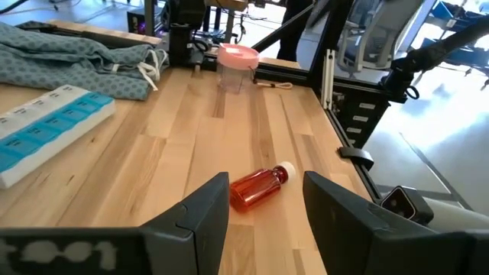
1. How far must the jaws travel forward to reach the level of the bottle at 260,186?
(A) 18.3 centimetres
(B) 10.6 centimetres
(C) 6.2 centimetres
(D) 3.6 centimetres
A
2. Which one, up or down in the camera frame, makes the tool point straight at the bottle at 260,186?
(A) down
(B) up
A
